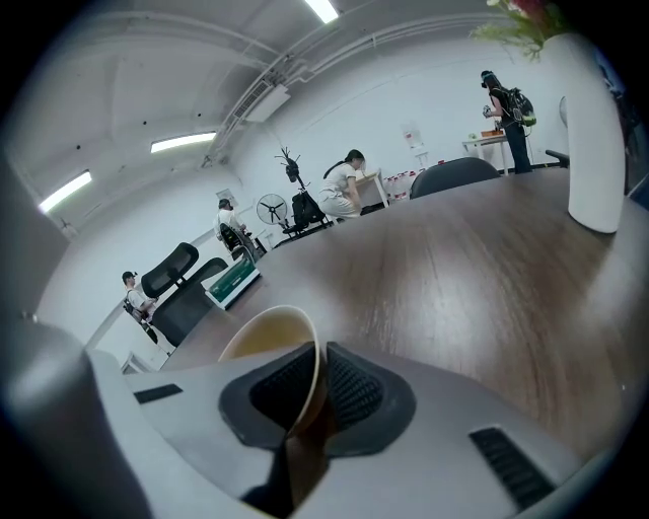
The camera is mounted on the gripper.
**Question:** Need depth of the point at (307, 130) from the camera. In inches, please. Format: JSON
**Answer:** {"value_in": 95.5}

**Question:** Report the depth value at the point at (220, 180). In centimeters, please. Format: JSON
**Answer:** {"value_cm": 315.6}

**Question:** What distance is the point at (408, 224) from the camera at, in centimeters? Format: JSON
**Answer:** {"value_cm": 27.1}

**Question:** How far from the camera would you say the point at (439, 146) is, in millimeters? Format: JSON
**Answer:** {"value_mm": 1748}

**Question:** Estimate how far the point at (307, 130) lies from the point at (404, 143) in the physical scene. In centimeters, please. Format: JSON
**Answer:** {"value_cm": 182.2}

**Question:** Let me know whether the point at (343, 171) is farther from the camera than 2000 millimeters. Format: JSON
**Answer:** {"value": false}

